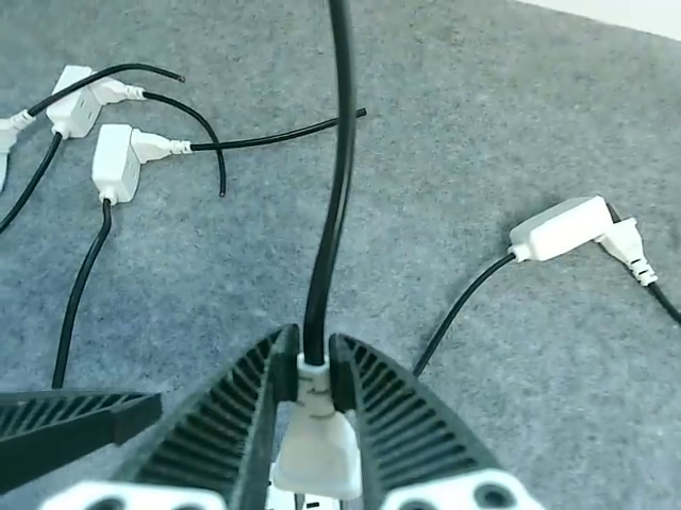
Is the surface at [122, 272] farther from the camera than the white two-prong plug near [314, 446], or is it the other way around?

the surface at [122, 272]

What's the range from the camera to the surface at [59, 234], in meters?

0.356 metres

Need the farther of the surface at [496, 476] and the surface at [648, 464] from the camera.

the surface at [648, 464]

